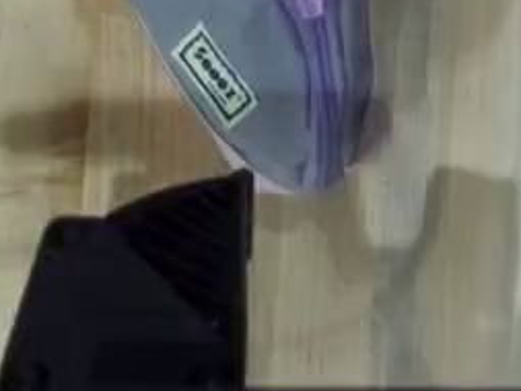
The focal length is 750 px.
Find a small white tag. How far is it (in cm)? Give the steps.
Position in the image: (227, 91)
Opposite edges: (186, 38), (244, 115)
Span in pixels = √((244 − 186)² + (115 − 38)²) = 96 px
Actual span ≈ 3.8 cm
Distance from the camera = focal length × actual span ÷ span in pixels = 750 × 3.8 ÷ 96 = 29.7 cm
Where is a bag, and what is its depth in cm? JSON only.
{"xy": [258, 36], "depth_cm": 27.5}
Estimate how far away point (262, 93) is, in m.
0.286
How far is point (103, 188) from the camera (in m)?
0.343
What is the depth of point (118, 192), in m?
0.344
